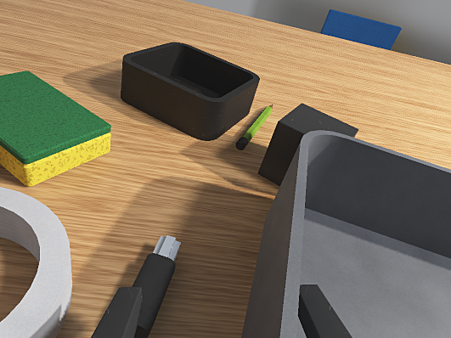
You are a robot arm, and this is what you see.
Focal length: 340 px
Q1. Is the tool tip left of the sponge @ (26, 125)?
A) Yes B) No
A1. B

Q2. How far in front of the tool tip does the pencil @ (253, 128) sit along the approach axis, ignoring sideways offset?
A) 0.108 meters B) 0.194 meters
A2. B

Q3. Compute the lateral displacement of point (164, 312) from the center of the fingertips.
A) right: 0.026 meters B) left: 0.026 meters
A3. B

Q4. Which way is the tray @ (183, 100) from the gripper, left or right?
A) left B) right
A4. A

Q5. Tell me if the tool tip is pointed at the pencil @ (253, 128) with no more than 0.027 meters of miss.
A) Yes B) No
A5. B

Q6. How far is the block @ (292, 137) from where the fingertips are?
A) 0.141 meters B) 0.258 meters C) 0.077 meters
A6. A

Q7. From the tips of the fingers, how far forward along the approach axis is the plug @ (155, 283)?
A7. 0.024 meters.

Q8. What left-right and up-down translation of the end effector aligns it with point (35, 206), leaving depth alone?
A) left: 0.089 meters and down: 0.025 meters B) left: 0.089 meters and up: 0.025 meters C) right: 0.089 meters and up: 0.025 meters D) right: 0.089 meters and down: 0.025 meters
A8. B

